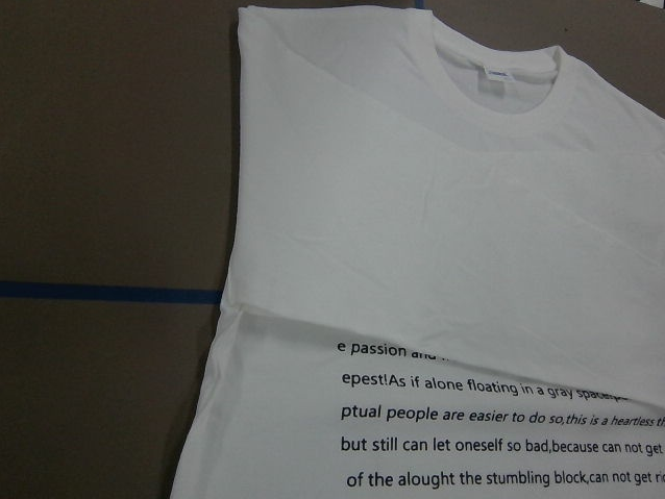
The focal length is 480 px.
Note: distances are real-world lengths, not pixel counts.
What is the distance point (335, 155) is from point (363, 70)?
93mm

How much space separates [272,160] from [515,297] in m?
0.23

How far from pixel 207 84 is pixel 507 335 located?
308 millimetres

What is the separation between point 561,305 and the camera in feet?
1.36

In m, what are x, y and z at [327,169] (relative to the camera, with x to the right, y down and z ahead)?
(-0.004, -0.064, 0.386)

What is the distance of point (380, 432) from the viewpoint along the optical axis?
334mm

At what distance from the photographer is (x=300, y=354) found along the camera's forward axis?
13.05 inches

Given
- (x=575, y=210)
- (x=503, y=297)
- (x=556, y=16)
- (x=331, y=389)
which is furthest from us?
(x=556, y=16)

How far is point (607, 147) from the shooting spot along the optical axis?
498 mm

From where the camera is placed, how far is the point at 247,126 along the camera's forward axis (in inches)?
14.78

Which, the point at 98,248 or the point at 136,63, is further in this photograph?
the point at 136,63

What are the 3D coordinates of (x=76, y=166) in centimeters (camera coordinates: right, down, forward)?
(-17.2, -5.6, 32.6)

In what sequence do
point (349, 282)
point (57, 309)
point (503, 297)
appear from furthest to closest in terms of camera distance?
point (503, 297) > point (349, 282) > point (57, 309)

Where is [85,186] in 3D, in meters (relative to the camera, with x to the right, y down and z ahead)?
(-0.165, -0.042, 0.324)

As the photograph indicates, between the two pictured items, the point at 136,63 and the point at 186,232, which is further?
the point at 136,63

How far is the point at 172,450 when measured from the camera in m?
0.29

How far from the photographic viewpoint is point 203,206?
345 millimetres

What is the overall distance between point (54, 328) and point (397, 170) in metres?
0.28

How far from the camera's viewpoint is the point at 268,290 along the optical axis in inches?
13.27

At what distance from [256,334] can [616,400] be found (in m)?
0.31

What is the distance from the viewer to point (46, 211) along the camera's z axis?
0.31 m

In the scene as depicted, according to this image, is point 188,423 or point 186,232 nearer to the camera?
point 188,423

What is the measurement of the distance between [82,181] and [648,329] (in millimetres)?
484
